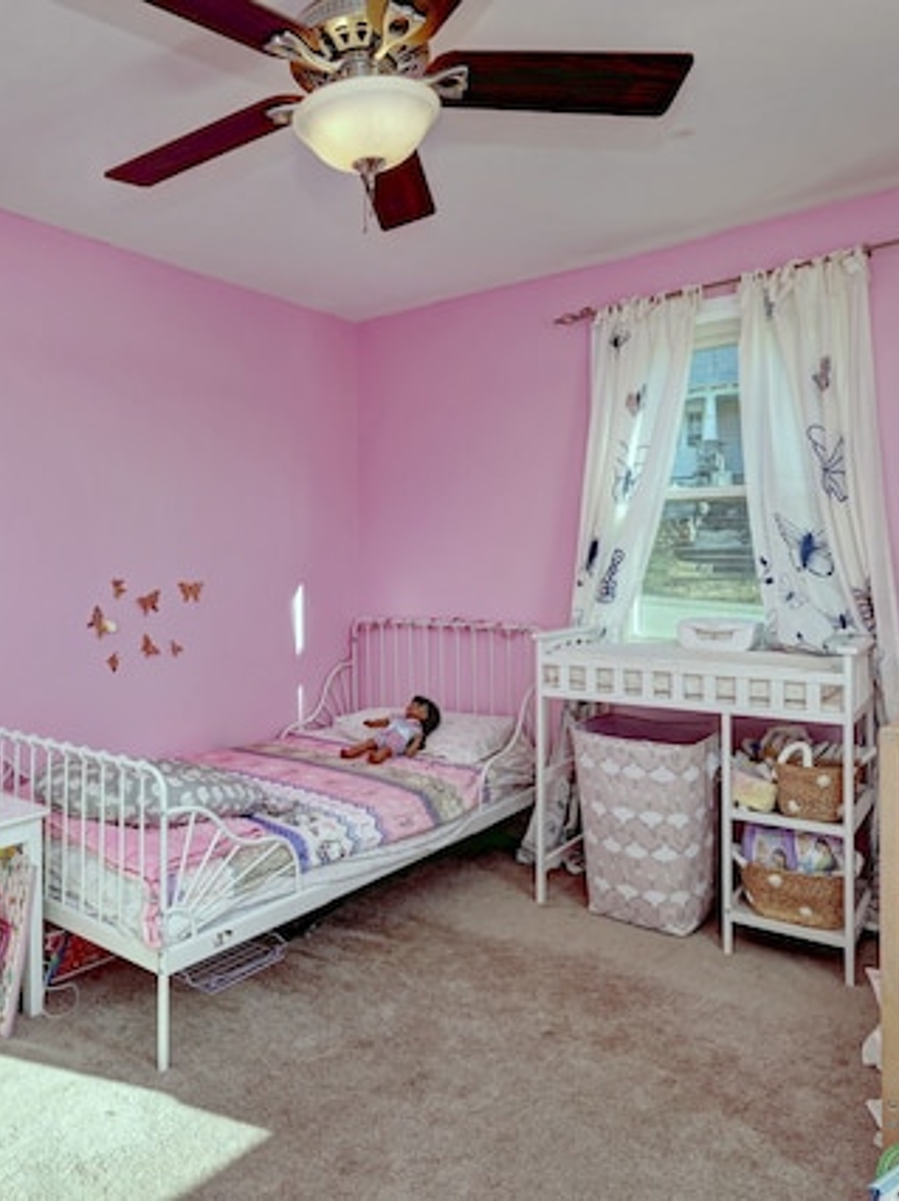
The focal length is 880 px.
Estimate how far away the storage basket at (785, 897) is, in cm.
283.0
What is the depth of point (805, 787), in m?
2.824
